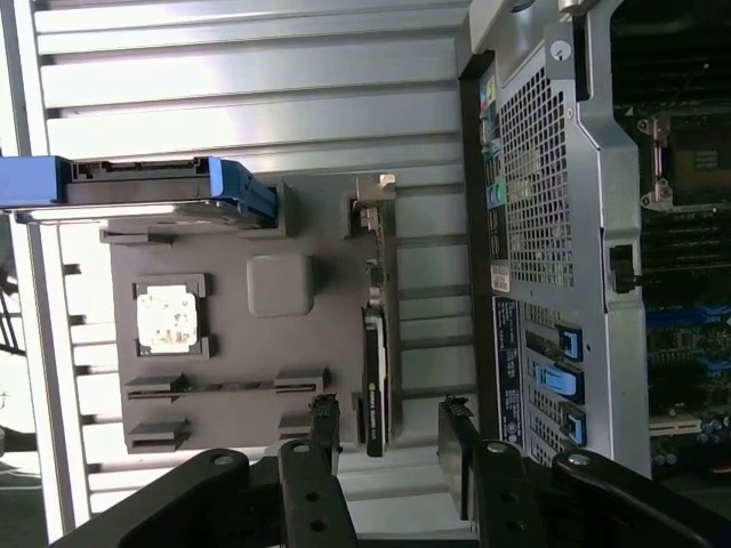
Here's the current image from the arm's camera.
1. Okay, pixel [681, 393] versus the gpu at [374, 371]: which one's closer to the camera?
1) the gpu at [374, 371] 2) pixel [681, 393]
1
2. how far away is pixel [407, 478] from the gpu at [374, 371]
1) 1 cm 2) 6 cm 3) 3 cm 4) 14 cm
4
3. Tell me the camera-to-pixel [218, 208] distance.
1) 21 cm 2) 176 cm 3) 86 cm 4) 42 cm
1
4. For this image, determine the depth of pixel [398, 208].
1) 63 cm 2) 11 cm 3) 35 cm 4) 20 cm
3
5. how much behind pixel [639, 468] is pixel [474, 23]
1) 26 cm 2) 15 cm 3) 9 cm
3
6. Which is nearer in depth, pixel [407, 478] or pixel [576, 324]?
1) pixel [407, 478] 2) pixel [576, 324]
2
